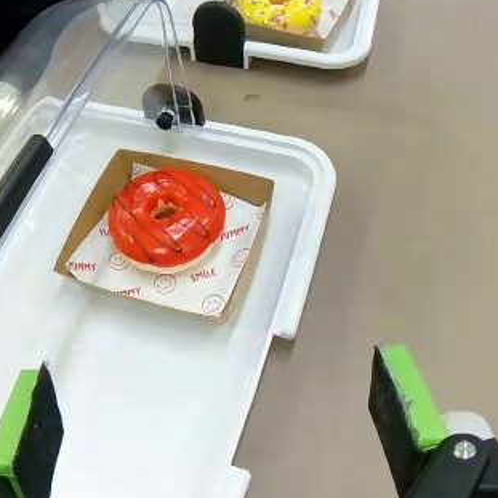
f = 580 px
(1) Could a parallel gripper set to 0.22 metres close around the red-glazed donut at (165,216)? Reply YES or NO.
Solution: YES.
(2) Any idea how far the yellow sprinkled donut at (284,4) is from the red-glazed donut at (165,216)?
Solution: Best guess: 30.0 centimetres.
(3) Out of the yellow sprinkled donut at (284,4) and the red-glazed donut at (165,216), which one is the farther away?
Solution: The yellow sprinkled donut is further away.
